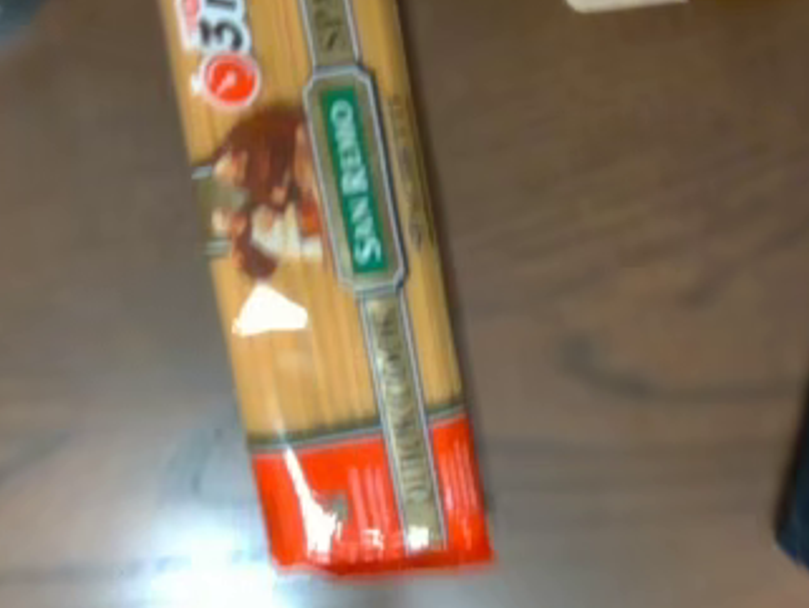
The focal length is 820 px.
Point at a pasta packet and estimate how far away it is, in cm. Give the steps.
Location: (288, 71)
Edges: (211, 273), (435, 234)
Span in the image = sqrt((435 - 211)**2 + (273 - 234)**2) = 227 px
Physical span ~ 8.3 cm
Depth = focal length * physical span / span in the image = 820 * 8.3 / 227 = 30.0 cm
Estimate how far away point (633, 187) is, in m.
0.322
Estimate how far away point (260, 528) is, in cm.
35.0
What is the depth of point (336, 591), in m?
0.356
